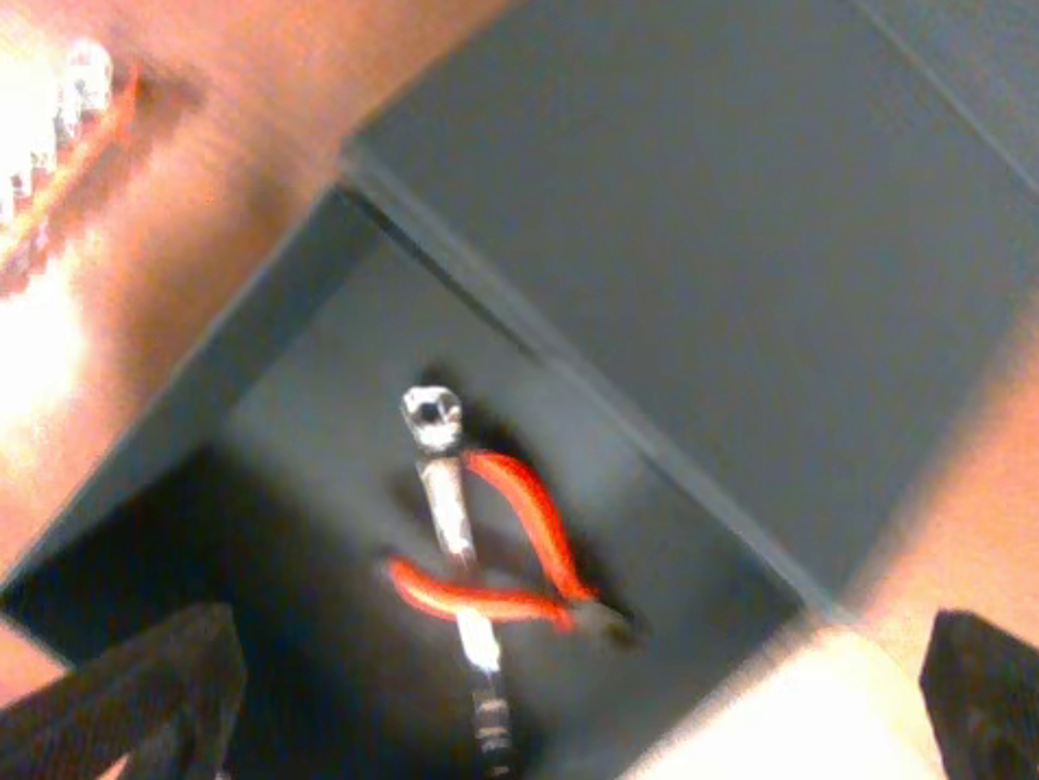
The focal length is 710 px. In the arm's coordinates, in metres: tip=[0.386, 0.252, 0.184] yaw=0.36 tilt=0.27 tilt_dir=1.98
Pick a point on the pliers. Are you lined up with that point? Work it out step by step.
Pliers: pixel (576, 613)
Where the gripper would land: (591, 395)
Error right in the image ~ -0.005 m
Error up in the image ~ -0.092 m
Image right, in the arm's axes = (cos(yaw), sin(yaw)) = (cos(0.36), sin(0.36)) = (0.936, 0.352)
Image up, in the arm's axes = (-sin(yaw), cos(yaw)) = (-0.352, 0.936)
Move = error right * image right + error up * image up = -0.005 * (0.936, 0.352) + (-0.092) * (-0.352, 0.936) = (0.028, -0.088) m
New position = tip + move = (0.386, 0.252) + (0.028, -0.088) = (0.414, 0.164) m
Length of the move = sqrt(0.028**2 + (-0.088)**2) = 0.092 m
Lined up (within 0.02 m)? 0.092 >= 0.02, so no
